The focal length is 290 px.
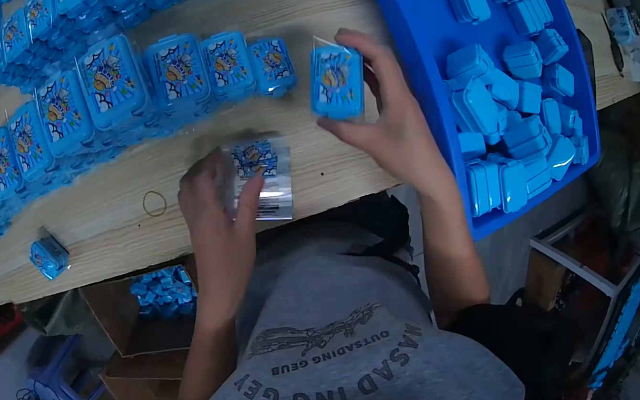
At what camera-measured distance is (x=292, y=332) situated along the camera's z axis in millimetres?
241

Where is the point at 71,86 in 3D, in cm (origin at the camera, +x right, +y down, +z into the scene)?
(-15.7, -7.7, 12.8)

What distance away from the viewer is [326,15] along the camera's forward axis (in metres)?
0.30

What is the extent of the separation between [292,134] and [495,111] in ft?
0.80

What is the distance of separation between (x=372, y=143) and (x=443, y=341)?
0.558ft

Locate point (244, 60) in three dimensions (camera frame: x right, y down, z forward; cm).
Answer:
(-6.1, -12.1, 22.5)

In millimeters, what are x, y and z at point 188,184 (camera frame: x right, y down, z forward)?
(-119, -15, 248)

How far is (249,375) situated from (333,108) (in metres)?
0.22

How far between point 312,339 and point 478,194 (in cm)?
23.2

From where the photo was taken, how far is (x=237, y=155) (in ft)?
0.98

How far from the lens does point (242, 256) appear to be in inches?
9.34

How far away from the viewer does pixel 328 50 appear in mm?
210

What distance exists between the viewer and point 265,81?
0.890 ft

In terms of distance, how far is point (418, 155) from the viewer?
222 millimetres

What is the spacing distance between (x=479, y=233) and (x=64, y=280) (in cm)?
60.6

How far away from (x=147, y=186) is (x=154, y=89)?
0.619ft

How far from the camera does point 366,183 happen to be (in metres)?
0.36

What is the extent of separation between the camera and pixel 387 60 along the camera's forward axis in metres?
0.20
